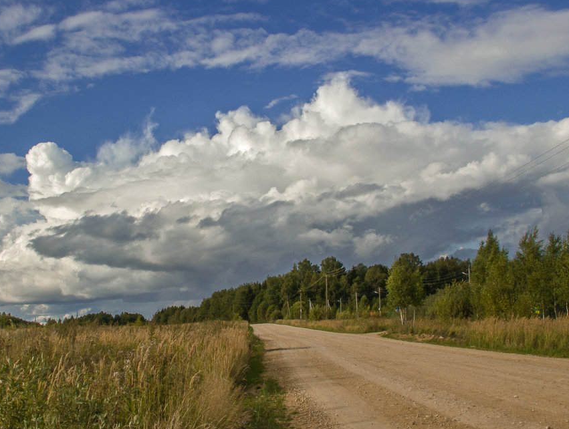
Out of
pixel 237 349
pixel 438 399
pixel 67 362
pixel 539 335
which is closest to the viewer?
pixel 67 362

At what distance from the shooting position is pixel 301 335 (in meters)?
36.9

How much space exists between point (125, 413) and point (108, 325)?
11476mm

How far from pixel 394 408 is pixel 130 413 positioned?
4.73 meters

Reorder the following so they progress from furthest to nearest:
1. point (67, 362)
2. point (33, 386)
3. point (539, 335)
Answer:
point (539, 335) > point (67, 362) > point (33, 386)

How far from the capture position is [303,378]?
12.5 metres

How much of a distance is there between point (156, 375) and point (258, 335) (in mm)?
37165

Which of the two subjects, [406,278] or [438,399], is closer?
[438,399]

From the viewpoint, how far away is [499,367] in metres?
12.8

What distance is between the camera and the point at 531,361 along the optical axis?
14149 millimetres

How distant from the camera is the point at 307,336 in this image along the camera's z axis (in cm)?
3524

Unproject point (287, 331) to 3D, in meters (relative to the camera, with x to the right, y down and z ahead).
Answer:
(0.30, 11.88, 47.49)

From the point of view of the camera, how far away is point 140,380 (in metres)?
5.70

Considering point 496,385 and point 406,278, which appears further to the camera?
point 406,278

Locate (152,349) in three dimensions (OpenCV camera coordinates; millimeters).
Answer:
(-2043, 2094, 7181)

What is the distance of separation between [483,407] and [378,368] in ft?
18.9

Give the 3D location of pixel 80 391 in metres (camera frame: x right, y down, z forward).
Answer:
(-1.87, 1.62, 4.21)

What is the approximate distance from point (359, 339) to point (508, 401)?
20739 millimetres

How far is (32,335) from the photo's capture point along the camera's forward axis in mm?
10006

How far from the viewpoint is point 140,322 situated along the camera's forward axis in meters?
18.4

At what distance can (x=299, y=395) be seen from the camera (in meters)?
9.87

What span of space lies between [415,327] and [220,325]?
14.6 m
